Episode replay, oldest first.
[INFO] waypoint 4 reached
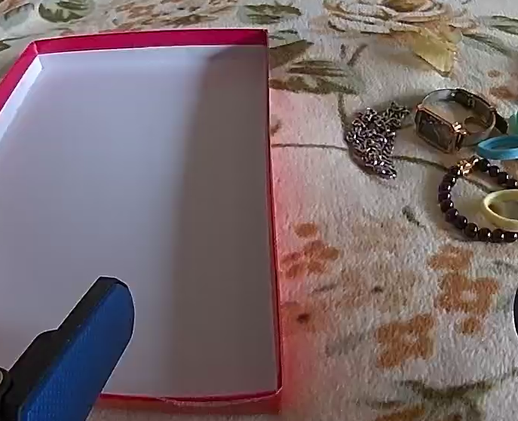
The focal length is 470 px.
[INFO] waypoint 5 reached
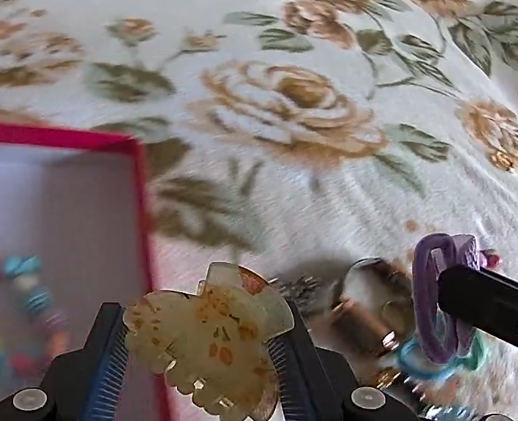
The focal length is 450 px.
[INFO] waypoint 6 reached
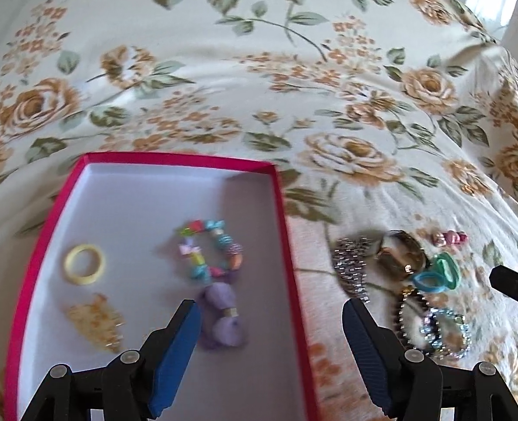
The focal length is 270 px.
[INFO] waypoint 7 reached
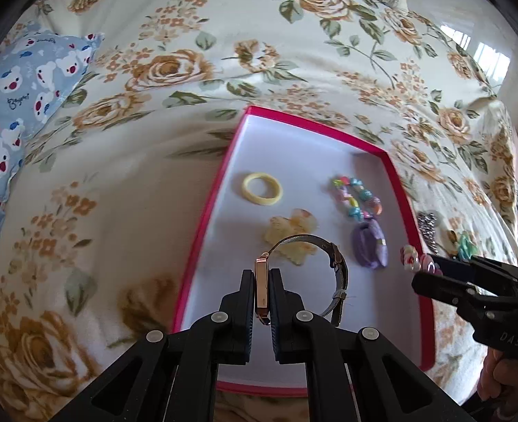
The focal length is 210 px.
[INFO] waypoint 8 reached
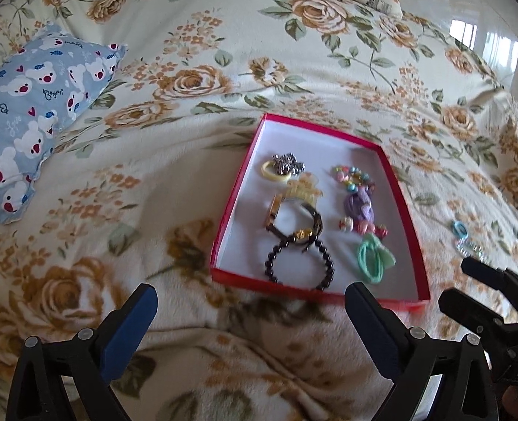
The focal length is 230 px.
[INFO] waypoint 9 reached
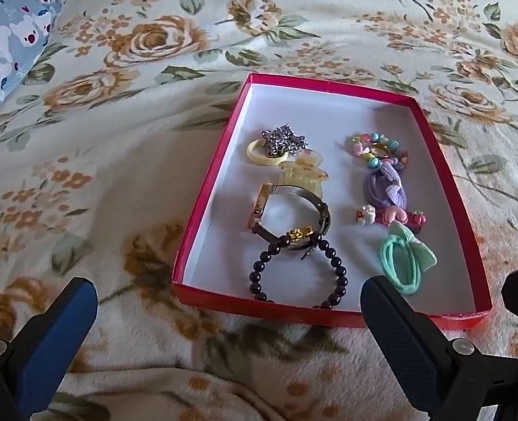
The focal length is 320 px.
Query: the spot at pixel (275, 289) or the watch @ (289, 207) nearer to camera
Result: the spot at pixel (275, 289)
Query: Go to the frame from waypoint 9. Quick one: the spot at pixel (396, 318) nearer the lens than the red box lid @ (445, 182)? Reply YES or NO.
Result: YES
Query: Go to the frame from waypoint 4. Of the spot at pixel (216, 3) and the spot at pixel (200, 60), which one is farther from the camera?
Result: the spot at pixel (216, 3)
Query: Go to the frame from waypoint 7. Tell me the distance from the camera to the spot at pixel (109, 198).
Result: 19.4 cm
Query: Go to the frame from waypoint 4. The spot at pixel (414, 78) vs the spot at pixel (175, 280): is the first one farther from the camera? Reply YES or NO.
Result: YES
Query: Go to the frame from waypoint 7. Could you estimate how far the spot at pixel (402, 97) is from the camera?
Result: 43.7 cm
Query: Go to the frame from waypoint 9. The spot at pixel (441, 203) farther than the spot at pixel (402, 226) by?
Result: 3.7 cm
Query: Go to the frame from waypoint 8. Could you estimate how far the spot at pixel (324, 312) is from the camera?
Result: 18.6 cm
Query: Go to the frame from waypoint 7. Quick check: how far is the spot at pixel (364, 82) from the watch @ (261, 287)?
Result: 56.6 cm
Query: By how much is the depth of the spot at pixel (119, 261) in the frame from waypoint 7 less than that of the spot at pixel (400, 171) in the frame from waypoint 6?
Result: 20.2 cm
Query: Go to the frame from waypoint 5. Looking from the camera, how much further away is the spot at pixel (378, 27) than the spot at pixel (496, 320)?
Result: 34.3 cm
